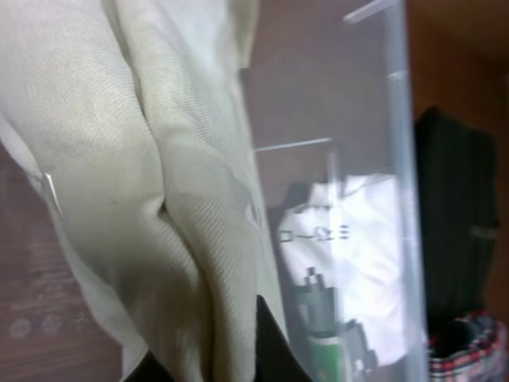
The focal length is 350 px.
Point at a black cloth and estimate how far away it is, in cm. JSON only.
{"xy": [455, 149], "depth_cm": 41.3}
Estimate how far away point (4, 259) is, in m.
0.18
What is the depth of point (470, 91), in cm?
57.7
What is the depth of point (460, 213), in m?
0.41
